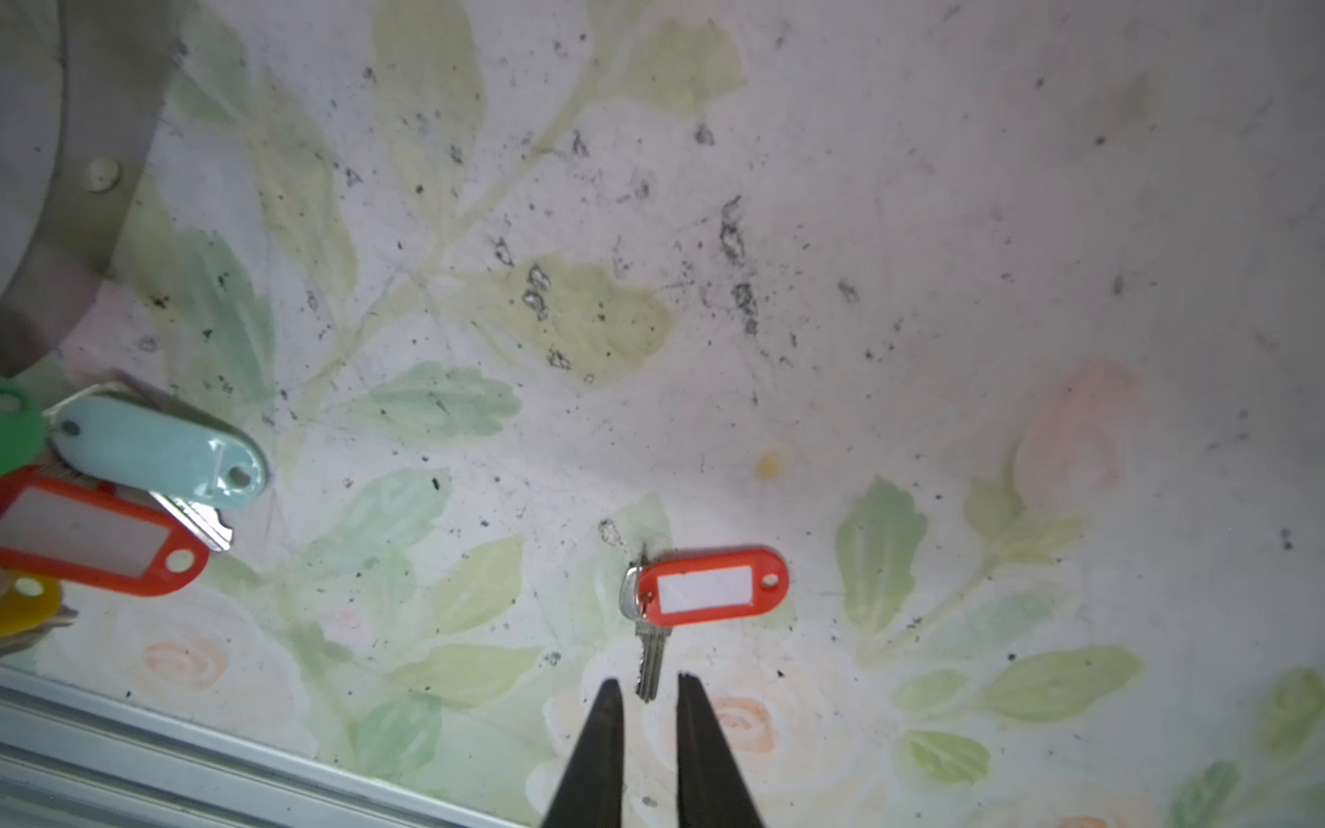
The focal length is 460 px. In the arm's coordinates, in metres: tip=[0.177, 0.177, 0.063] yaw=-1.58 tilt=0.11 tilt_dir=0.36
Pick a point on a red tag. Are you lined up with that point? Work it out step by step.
Red tag: at (709, 587)
Going straight down, the gripper lands at: (650, 543)
Offset right in the image ≈ 0.018 m
Offset up in the image ≈ -0.014 m
Image right, in the arm's axes = (cos(yaw), sin(yaw)) = (cos(-1.58), sin(-1.58)) = (-0.009, -1.000)
Image up, in the arm's axes = (-sin(yaw), cos(yaw)) = (1.000, -0.009)
Move = offset right · image right + offset up · image up = 0.018 · (-0.009, -1.000) + (-0.014) · (1.000, -0.009) = (-0.014, -0.018) m
Target = tip + move = (0.177, 0.177) + (-0.014, -0.018) = (0.163, 0.159) m
Length of the move = √((-0.014)² + (-0.018)²) = 0.023 m
Lined up (within 0.02 m)? 0.023 ≥ 0.02, so no
